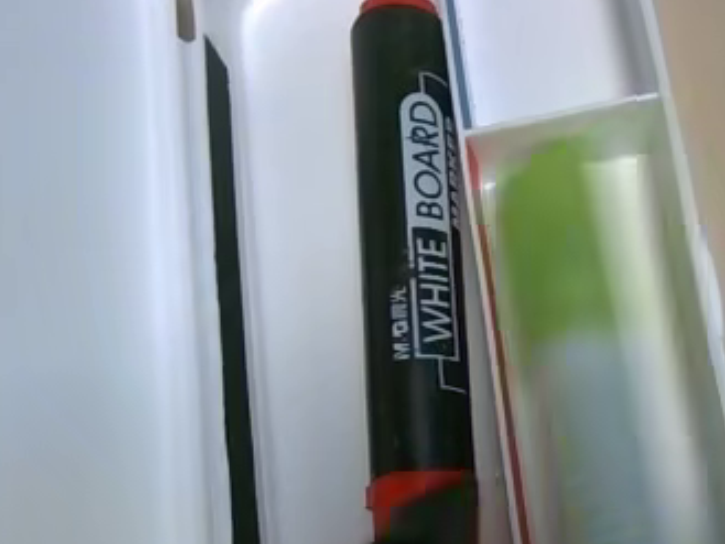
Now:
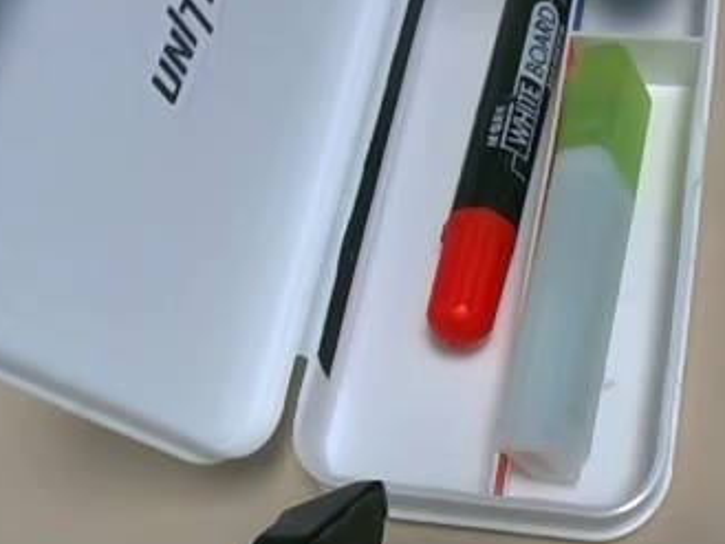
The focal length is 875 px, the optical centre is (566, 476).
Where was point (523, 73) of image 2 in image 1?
[415, 224]
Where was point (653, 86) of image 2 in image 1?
[607, 167]
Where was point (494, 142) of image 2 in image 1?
[404, 351]
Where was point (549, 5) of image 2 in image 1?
[422, 97]
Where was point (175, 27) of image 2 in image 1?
out of view
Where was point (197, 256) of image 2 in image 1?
out of view
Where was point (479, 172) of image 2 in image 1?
[396, 412]
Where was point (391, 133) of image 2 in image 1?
[248, 353]
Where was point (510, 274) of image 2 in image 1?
[484, 534]
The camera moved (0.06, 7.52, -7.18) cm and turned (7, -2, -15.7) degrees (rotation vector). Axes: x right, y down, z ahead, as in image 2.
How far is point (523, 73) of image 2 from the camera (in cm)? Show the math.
Same point in image 1: (415, 224)
Lens distortion: small
Without the rotation = (415, 224) rotated by (-7, 2, 15.7) degrees = (507, 310)
Shift in y = 310 - 73 = 237 px
Pixels from centre = 310 - 476 = -166 px
Depth = (focal length · move down - pixels from centre · move ahead) / shift = (875 · 7.52 - (-166) · (-7.18)) / 237 = (6580 - 1191.88) / 237 = 5388.12 / 237 = 22.7 cm
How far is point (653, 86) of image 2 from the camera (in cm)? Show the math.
Same point in image 1: (607, 167)
Lens distortion: small
Without the rotation = (607, 167) rotated by (-7, 2, 15.7) degrees = (701, 306)
Shift in y = 306 - 86 = 220 px
Pixels from centre = 306 - 476 = -170 px
Depth = (focal length · move down - pixels from centre · move ahead) / shift = (875 · 7.52 - (-170) · (-7.18)) / 220 = (6580 - 1220.6) / 220 = 5359.4 / 220 = 24.4 cm
